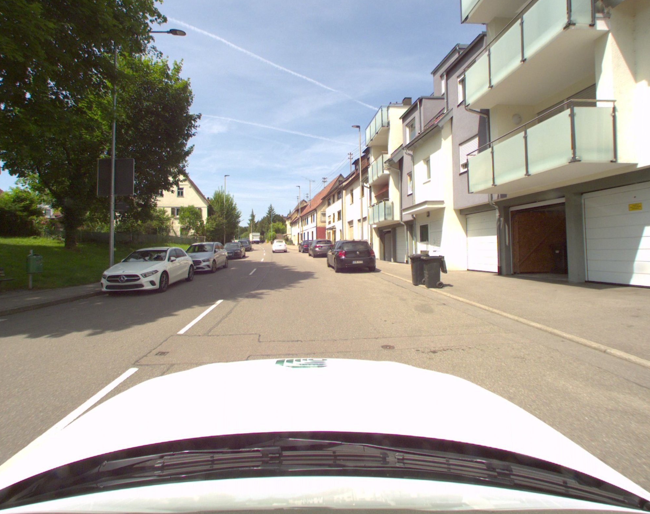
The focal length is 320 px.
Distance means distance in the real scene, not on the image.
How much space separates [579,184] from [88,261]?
18894mm

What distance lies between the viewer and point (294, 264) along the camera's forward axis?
19.1 meters

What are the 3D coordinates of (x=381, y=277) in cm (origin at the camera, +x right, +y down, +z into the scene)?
(203, 72, 1206)

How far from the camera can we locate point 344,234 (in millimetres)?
33795

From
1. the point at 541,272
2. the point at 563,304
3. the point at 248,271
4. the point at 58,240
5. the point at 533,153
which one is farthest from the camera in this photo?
the point at 58,240

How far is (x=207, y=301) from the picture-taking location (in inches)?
317

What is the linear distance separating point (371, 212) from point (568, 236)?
13.6 metres

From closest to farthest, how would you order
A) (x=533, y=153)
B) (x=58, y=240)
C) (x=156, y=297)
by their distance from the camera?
(x=533, y=153)
(x=156, y=297)
(x=58, y=240)

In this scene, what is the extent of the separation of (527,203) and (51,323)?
13065 mm

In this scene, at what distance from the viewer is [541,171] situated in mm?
7658

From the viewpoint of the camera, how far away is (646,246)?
298 inches

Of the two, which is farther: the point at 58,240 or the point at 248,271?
the point at 58,240

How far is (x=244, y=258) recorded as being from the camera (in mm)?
26985

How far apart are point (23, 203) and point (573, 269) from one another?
2955 centimetres

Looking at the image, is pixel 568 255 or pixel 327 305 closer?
pixel 327 305

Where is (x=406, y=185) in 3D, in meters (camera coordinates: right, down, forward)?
(4.48, -3.95, 18.08)

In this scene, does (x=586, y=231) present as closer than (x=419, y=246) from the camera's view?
Yes

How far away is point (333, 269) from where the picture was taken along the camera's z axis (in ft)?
51.2

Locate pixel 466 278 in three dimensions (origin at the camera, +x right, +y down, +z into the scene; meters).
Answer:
(4.58, 0.67, 10.94)

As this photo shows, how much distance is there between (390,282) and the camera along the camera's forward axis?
10.8m

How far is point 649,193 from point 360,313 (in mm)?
6785

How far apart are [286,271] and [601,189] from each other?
1137 cm

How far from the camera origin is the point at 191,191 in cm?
3845
